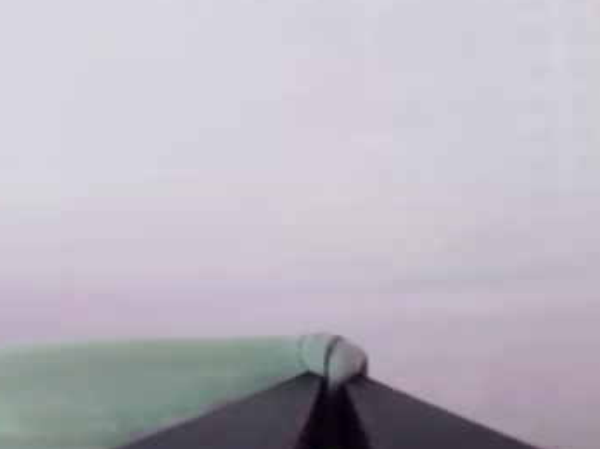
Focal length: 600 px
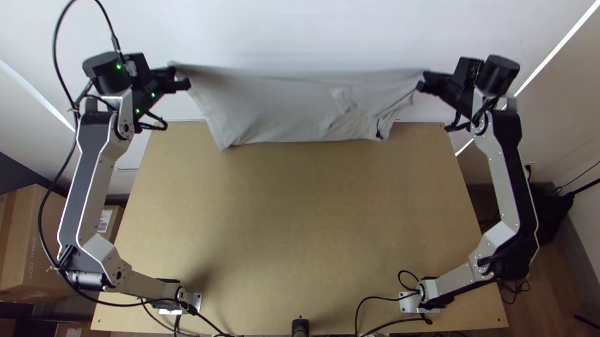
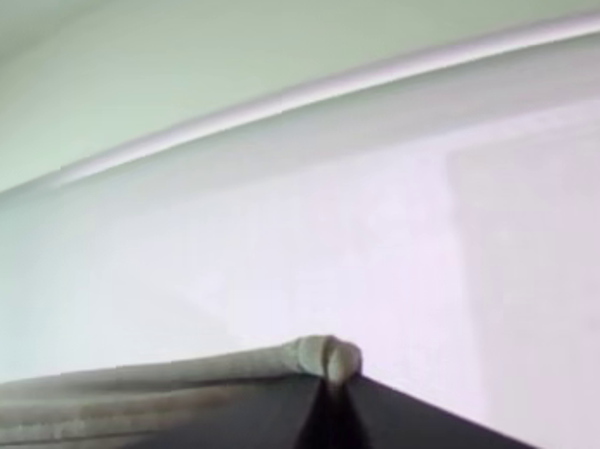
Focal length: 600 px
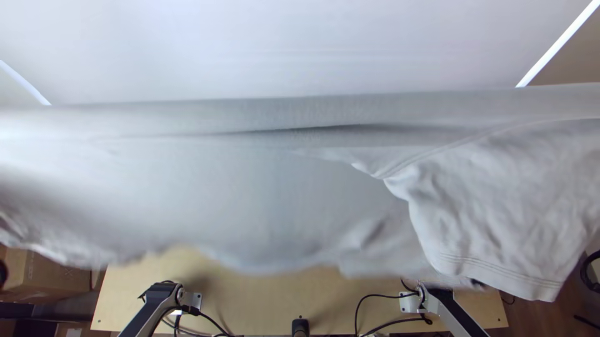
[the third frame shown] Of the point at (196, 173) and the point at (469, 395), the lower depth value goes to the point at (469, 395).
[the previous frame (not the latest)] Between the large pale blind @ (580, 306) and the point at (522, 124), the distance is 230 mm.
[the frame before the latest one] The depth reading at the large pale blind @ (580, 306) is 605 mm.
